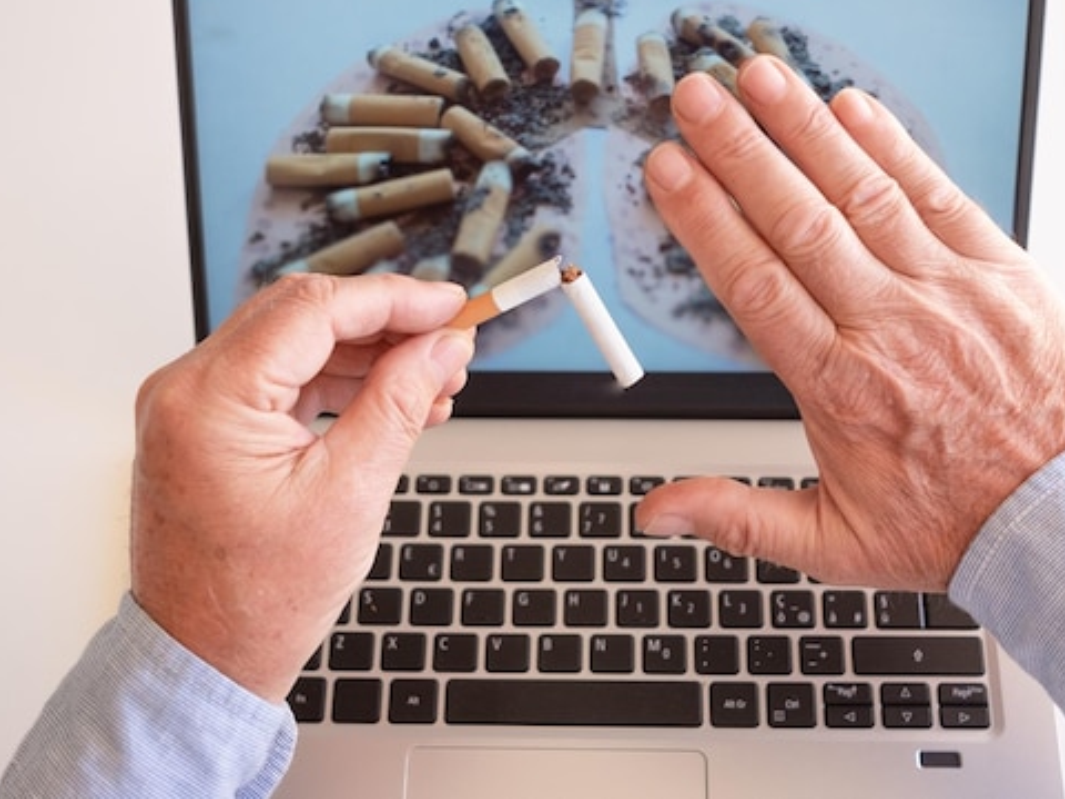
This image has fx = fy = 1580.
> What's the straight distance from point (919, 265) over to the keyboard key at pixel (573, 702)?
20.5 cm.
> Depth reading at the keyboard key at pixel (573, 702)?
58.9 cm.
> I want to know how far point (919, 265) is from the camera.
53.8 cm.
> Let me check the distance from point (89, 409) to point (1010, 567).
39.1 cm.
